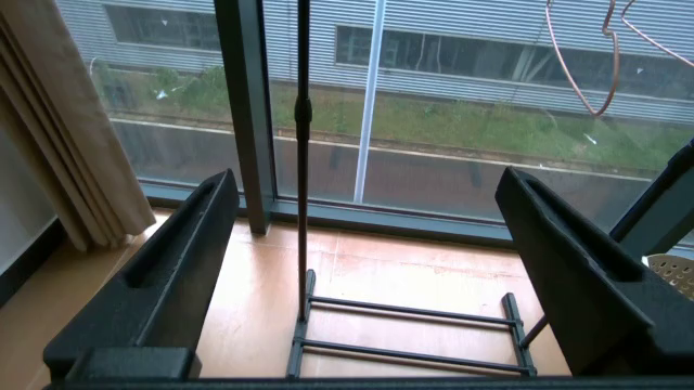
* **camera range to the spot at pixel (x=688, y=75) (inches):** 41.7
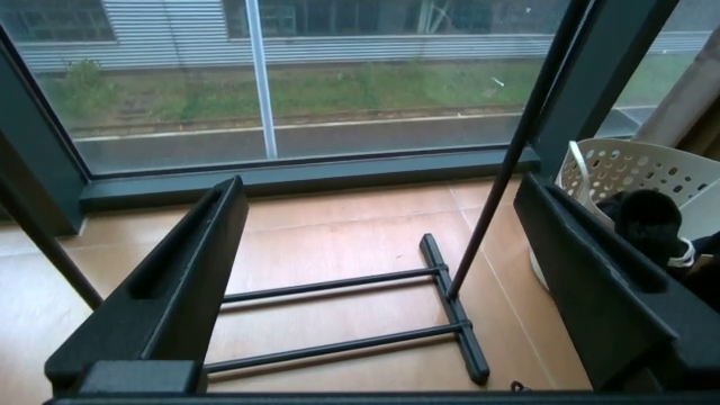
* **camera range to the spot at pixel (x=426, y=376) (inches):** 32.2
